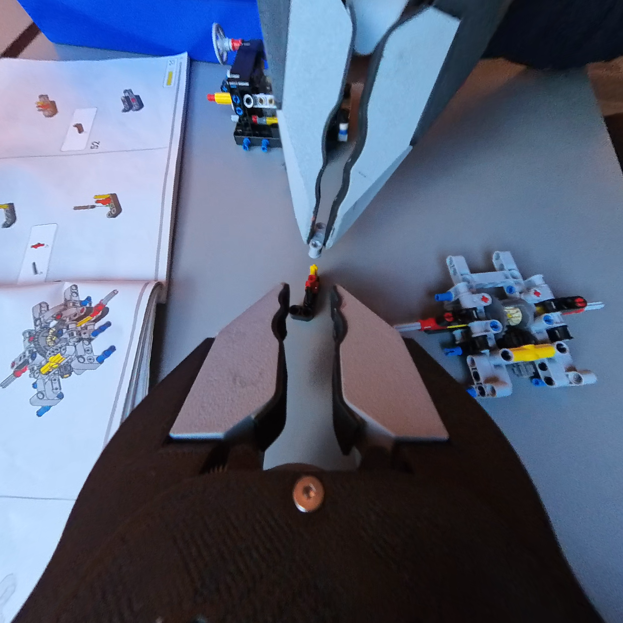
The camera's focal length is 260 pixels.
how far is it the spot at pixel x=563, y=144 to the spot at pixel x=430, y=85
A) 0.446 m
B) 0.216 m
B
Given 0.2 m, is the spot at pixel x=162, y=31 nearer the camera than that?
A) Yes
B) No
B
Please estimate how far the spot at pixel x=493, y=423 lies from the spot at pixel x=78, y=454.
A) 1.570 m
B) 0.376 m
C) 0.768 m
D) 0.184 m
D
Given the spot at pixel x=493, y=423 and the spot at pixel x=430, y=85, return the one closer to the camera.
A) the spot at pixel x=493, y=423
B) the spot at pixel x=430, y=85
A
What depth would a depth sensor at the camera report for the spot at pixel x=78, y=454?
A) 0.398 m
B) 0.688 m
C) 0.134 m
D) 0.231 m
C
